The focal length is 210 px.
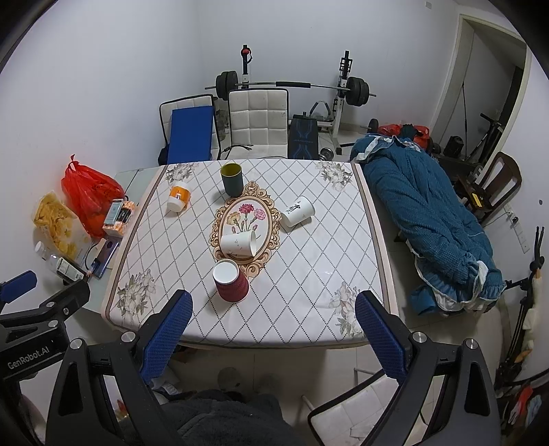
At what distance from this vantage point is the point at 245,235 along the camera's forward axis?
22.24 inches

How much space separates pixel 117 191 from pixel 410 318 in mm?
1797

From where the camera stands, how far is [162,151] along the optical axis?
130.0cm

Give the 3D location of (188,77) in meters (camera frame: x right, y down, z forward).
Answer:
(-0.768, -1.425, 1.439)

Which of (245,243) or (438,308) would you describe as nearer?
(245,243)

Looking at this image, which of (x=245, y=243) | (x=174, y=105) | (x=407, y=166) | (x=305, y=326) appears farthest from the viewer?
(x=407, y=166)

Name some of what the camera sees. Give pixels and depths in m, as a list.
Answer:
- barbell rack (292, 84): 1.687 m
- blue quilt (429, 213): 1.105 m

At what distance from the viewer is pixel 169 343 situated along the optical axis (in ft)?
0.30

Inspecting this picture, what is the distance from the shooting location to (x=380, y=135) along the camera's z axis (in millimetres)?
1707

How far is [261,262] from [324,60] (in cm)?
226.6

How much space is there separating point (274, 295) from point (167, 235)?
0.40m

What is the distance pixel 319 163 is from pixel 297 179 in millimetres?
146

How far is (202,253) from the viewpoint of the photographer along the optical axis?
2.010 ft

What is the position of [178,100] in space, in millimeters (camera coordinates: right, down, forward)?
(-649, -920, 1150)

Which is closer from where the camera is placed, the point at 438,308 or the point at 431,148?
the point at 438,308

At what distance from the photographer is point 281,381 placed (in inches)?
38.08

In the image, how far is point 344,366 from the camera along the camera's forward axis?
1.00m

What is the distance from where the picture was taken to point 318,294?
541 mm
